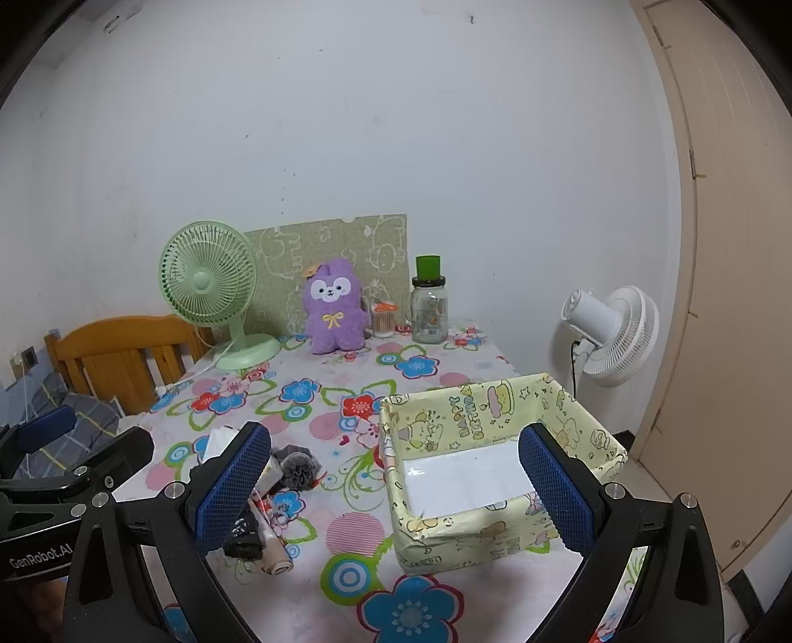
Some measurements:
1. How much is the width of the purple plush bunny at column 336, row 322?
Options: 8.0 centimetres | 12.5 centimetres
12.5 centimetres
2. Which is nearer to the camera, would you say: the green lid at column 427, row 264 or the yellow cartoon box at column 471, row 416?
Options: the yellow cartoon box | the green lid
the yellow cartoon box
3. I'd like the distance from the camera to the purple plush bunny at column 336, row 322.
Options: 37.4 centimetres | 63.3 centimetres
63.3 centimetres
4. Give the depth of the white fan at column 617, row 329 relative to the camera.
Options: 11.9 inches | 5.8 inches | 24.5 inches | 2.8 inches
24.5 inches
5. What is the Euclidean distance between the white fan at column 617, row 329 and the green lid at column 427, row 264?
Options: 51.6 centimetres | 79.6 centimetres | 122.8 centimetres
51.6 centimetres
